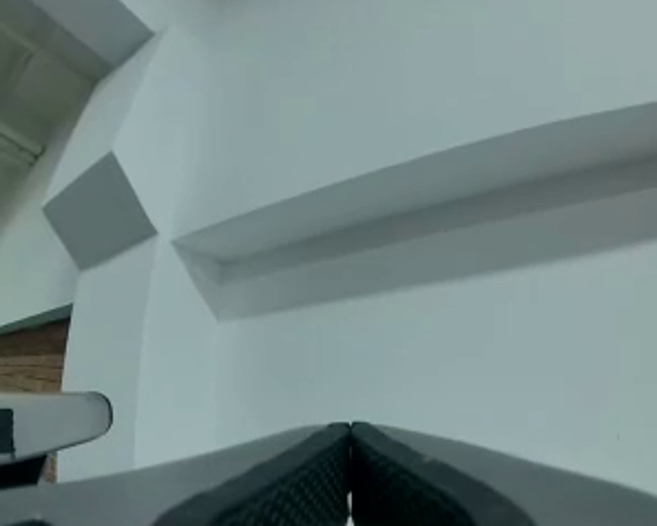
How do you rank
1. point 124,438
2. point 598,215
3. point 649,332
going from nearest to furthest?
point 649,332 < point 598,215 < point 124,438

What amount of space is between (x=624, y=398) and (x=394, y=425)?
14.09 inches

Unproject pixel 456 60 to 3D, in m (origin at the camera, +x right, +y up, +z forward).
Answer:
(0.216, 0.350, 0.499)

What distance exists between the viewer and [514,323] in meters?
0.475

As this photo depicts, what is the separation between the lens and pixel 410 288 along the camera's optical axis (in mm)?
578

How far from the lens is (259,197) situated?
1.973ft

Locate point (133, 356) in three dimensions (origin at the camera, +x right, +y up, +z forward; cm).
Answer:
(-37.3, -17.7, 58.0)

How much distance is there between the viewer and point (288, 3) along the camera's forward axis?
862 millimetres

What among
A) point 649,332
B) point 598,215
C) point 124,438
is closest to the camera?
point 649,332

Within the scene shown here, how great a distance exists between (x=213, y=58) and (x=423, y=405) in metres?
1.108

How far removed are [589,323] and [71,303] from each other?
1339mm

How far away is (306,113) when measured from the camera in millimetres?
622

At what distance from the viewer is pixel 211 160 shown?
0.720m

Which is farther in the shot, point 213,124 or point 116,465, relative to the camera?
point 213,124

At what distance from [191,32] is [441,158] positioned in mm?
959

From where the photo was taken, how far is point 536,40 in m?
0.438

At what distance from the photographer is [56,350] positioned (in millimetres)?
1162

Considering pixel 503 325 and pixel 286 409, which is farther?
pixel 286 409

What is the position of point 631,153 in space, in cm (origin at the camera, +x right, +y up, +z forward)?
(51.7, 19.3, 43.1)

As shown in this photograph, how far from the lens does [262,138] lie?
661 millimetres

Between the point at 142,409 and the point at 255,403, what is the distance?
21.8 cm

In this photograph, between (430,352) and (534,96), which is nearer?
(534,96)

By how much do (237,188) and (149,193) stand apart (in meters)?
0.210
